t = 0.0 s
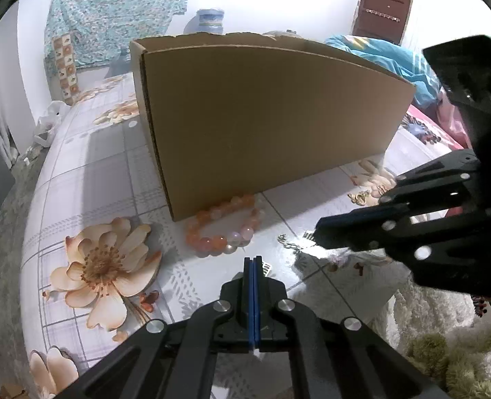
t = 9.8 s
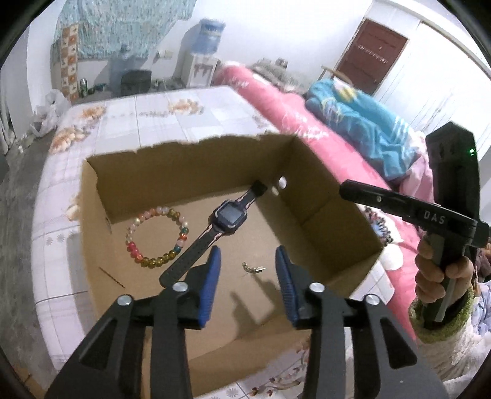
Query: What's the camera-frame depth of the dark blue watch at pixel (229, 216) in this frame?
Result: 26.5 cm
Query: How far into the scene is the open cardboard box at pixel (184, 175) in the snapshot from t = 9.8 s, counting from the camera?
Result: 23.0 cm
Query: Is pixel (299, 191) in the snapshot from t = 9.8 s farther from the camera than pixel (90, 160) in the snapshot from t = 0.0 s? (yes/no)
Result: Yes
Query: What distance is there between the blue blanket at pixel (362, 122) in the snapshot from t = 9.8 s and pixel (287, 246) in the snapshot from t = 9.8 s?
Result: 56.1 cm
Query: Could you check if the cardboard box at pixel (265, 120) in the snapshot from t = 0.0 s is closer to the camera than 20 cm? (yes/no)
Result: Yes
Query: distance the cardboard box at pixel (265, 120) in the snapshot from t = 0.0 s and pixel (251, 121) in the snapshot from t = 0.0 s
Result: 1.0 cm
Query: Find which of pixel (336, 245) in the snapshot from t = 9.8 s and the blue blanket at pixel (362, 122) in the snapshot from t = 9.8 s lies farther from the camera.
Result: The blue blanket at pixel (362, 122) in the snapshot from t = 9.8 s
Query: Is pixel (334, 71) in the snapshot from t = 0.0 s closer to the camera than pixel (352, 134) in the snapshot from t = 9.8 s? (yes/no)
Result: Yes
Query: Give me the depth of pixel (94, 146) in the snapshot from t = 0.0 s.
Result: 20.4 cm
